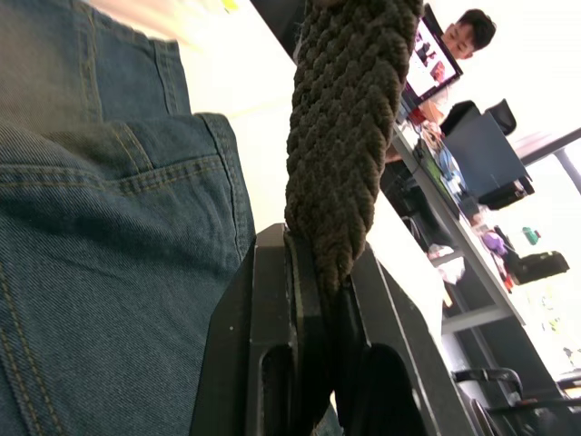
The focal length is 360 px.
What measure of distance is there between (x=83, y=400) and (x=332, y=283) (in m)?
0.160

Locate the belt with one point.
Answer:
(349, 119)

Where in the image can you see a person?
[472,31]

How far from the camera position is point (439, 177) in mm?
1312

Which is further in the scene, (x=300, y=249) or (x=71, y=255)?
(x=71, y=255)

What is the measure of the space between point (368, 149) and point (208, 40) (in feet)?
1.335

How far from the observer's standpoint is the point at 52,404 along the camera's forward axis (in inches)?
6.16

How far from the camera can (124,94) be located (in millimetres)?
264

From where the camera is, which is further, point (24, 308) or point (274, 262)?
point (24, 308)

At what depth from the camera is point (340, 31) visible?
0.247 ft

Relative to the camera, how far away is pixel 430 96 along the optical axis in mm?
1375

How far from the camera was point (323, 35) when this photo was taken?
7.8 cm

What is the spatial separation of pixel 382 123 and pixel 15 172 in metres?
0.190

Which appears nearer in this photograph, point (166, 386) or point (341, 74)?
point (341, 74)

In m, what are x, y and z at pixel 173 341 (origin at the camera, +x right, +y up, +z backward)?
(-0.068, -0.073, -0.212)

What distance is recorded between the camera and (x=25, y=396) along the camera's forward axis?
152mm

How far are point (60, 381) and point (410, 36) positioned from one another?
0.633 ft

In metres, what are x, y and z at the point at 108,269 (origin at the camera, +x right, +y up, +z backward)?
(-0.102, -0.029, -0.202)

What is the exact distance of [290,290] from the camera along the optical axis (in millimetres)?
64
